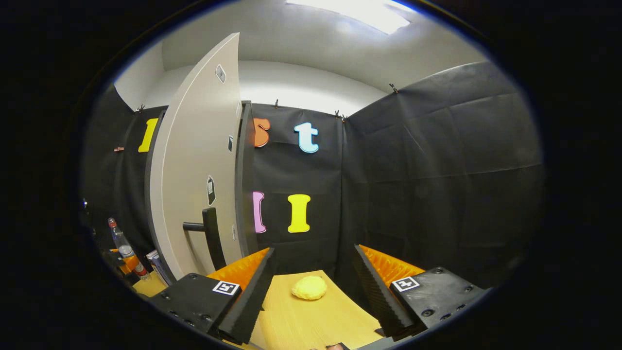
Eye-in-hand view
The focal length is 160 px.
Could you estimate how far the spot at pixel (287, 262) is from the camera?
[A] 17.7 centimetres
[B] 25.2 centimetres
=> [B]
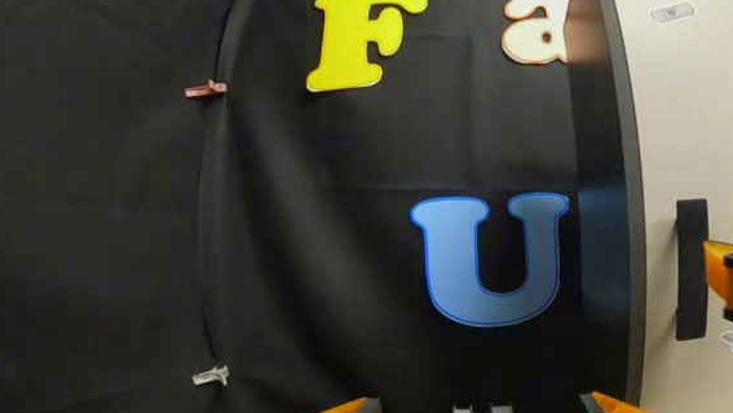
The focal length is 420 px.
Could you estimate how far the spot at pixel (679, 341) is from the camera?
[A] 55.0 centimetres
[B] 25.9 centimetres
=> [B]
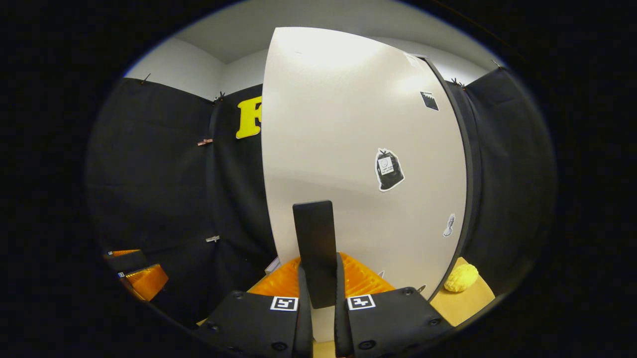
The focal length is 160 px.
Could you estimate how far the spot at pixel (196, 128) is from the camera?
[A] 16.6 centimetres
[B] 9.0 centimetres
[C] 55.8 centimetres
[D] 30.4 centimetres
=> [C]
